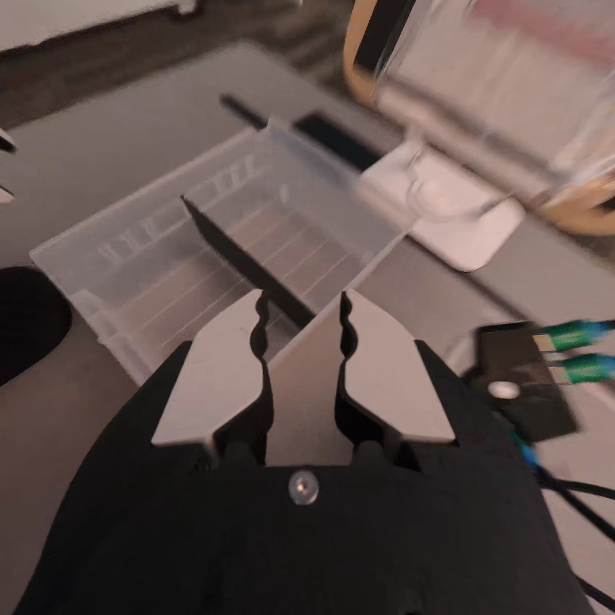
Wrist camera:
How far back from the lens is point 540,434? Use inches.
7.9 in
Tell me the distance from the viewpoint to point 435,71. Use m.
0.244 m
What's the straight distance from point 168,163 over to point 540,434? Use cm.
54.8 cm
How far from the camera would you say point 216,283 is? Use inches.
12.8 in
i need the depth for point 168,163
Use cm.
40.1 cm
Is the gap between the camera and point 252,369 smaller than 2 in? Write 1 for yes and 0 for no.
0
